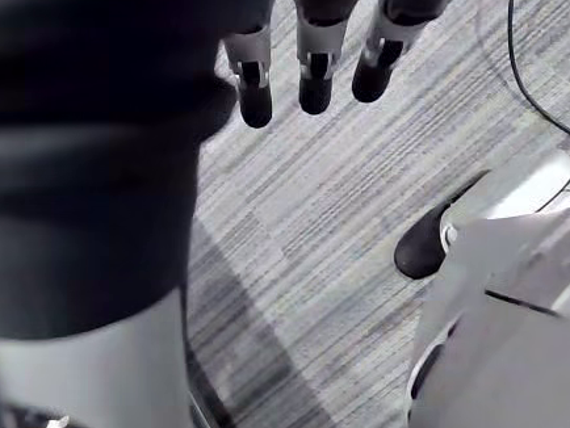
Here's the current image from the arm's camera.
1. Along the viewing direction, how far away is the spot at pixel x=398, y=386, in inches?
Its depth is about 23.2 inches.
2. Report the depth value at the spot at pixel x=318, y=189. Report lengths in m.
Roughly 0.642 metres.
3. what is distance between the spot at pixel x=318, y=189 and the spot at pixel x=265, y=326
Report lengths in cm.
About 24.0 centimetres.
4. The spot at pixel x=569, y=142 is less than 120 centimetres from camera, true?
yes
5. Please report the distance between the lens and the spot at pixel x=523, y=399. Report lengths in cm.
Its depth is about 10.9 centimetres.
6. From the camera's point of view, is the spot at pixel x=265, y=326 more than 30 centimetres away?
yes
